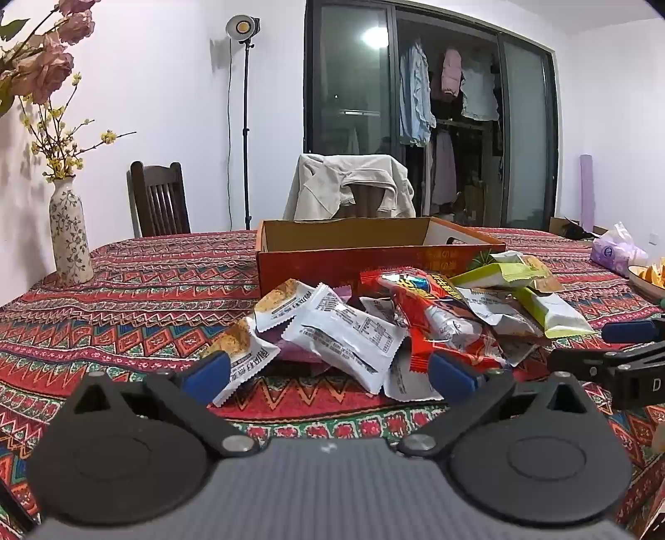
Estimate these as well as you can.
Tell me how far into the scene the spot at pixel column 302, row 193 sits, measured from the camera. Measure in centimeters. The depth is 128.9 centimeters.
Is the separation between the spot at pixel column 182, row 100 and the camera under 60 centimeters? Nope.
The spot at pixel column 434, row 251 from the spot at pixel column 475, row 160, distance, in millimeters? That's roughly 4039 millimeters.
